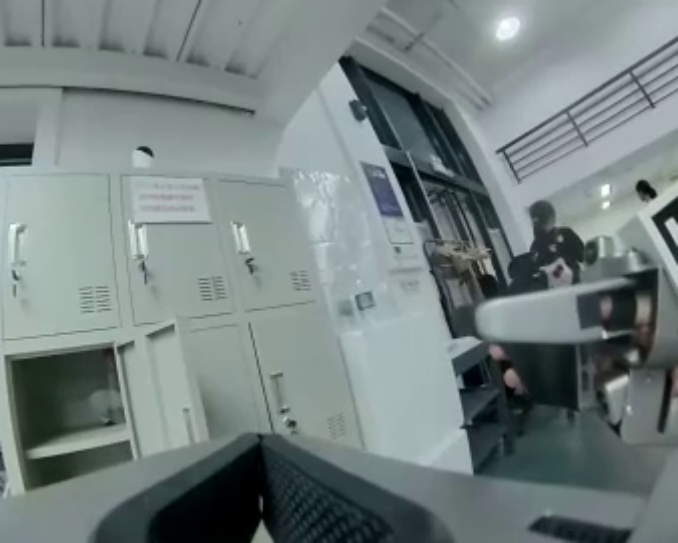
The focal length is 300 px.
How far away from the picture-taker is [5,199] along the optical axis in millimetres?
425

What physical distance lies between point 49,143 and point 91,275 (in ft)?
2.987

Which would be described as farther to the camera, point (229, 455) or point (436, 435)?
point (436, 435)

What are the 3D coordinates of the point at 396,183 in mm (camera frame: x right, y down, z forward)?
(487, -727, 2563)

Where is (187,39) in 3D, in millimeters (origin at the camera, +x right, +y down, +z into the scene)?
(-712, -1268, 1260)

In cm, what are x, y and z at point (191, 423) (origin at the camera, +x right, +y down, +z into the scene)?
(-22.4, 24.8, 40.8)

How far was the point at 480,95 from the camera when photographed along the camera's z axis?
19.330 ft

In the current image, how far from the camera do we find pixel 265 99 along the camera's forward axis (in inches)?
65.62

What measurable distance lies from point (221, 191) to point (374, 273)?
0.671 m

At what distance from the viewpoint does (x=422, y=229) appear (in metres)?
3.224

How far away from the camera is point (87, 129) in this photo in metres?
1.009

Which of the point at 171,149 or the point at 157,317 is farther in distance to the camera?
the point at 171,149

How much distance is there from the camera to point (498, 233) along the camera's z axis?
5.066 m

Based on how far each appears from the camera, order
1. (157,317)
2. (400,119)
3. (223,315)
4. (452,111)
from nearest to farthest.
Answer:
(157,317)
(223,315)
(400,119)
(452,111)

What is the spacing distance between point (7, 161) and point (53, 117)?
1.565ft

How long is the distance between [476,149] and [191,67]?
530.9 centimetres

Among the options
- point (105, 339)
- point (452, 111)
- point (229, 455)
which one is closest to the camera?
point (229, 455)

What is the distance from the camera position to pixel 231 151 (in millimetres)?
1509

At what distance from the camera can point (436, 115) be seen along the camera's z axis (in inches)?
211.32

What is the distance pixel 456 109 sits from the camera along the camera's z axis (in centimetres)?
552.8

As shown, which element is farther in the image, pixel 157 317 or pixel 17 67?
pixel 17 67

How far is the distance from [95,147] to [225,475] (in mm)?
1517

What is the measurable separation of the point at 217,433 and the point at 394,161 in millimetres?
3097
